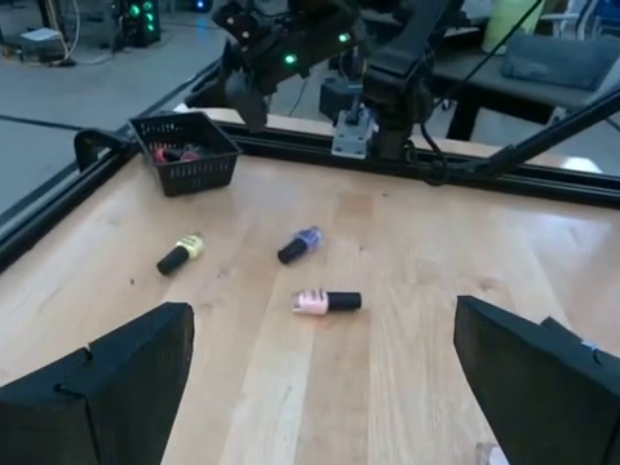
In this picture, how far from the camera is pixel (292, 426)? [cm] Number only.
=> 29.1
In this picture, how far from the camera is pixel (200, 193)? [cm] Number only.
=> 53.2
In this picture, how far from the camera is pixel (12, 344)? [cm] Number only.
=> 31.5
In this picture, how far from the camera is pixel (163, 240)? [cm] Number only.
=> 44.4
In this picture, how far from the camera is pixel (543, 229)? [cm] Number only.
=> 54.5
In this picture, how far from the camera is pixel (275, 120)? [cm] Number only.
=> 74.0
